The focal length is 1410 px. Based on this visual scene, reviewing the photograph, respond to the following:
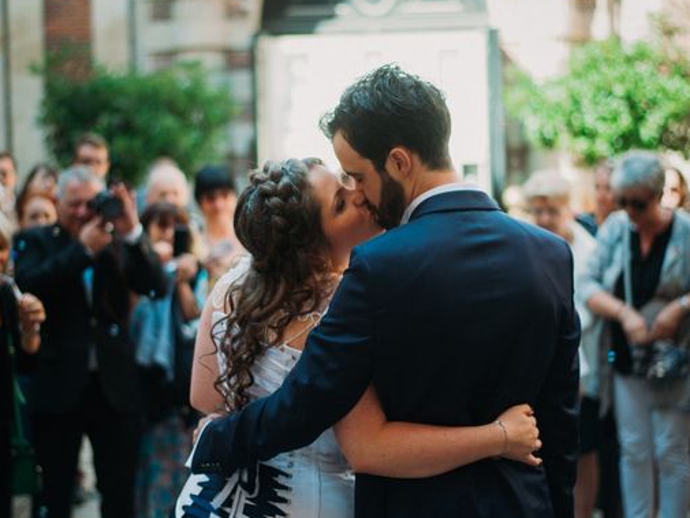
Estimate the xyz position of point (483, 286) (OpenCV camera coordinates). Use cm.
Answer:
(29, 6, 299)

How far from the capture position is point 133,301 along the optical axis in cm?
685

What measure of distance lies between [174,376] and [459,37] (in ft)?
28.0

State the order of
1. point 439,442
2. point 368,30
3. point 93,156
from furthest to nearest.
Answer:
1. point 368,30
2. point 93,156
3. point 439,442

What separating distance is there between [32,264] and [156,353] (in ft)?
3.11

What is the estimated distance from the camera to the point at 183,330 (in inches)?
291

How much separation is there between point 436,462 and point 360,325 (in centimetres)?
34

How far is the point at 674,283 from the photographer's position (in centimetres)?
688

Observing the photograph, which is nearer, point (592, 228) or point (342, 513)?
point (342, 513)

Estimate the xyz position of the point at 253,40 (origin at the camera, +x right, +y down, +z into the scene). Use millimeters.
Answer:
(-986, -2355, 15220)

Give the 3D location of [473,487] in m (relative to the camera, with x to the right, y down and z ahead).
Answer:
(0.28, 0.49, 3.05)

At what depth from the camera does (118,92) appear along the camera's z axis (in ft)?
44.2

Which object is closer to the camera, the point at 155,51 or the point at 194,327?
the point at 194,327

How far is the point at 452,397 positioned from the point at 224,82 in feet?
40.9

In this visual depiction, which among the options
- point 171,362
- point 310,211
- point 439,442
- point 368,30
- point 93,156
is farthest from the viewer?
point 368,30

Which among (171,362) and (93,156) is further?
(93,156)

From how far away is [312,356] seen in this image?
9.98 feet

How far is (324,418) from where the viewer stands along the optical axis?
3075mm

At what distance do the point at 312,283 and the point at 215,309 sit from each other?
0.86 ft

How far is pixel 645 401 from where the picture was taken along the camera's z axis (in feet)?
22.9

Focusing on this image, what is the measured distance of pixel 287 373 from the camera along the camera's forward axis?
3462 millimetres

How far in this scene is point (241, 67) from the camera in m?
15.3

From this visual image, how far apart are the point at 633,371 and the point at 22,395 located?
2.91m
